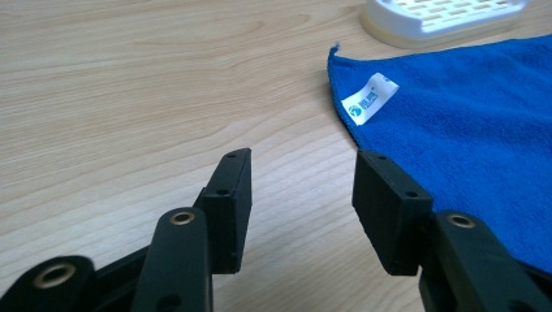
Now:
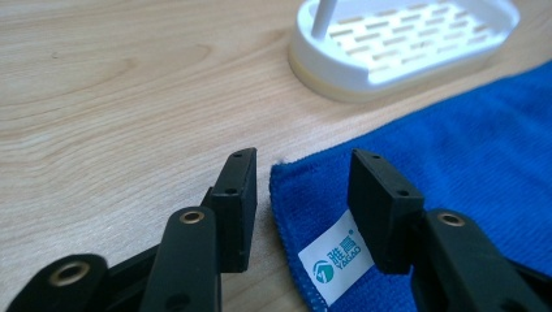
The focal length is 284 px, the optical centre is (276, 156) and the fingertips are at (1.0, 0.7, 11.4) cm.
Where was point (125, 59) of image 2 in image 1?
[257, 21]
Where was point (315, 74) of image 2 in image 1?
[383, 27]
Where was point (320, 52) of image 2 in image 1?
[386, 8]
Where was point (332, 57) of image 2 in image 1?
[394, 11]
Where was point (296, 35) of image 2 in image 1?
[368, 2]
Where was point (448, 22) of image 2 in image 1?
out of view
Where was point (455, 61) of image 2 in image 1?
[484, 22]
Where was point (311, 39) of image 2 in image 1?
[380, 1]
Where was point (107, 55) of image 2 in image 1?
[246, 18]
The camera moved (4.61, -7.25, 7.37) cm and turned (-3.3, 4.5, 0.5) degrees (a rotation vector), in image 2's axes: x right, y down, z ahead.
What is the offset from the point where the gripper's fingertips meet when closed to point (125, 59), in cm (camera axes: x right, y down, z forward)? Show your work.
Same point in image 1: (257, 21)
Lens distortion: small
Without the rotation = (257, 21) rotated by (3.3, -4.5, -0.5) degrees = (232, -1)
Shift in x = 232 − 125 = 107 px
Pixels from centre = 232 − 276 = -44 px
Depth = (focal length × move right − pixels from centre × move ahead) / shift = (284 × 4.61 − (-44) × 7.37) / 107 = (1309.24 − (-324.28)) / 107 = 1633.52 / 107 = 15.3 cm
Right of the camera ≈ -8.3 cm
Down from the camera ≈ -5.3 cm
From the fingertips = (right, down, depth) − fingertips = (-8.3, -5.3, 15.3) − (1.0, 0.7, 11.4) = (-9.3, -6.0, 3.9) cm
Between the fingers? no
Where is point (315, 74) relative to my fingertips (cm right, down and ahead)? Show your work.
Same point in image 1: (383, 27)
Lens distortion: small
Without the rotation = (383, 27) rotated by (3.3, -4.5, -0.5) degrees = (360, 10)
Shift in y = 10 − 74 = -64 px
Pixels from centre = 10 − 156 = -146 px
Depth = (focal length × move down − pixels from centre × move ahead) / shift = (284 × (-7.25) − (-146) × 7.37) / (-64) = (-2059 − (-1076.02)) / (-64) = -982.98 / (-64) = 15.4 cm
Right of the camera = (x − centre x) × depth / focal length = (315 − 276) × 15.4 / 284 = 2.1 cm
Down from the camera = (y − centre y) × depth / focal length = (74 − 156) × 15.4 / 284 = -4.4 cm
From the fingertips = (right, down, depth) − fingertips = (2.1, -4.4, 15.4) − (1.0, 0.7, 11.4) = (1.1, -5.1, 4.0) cm
Between the fingers? no
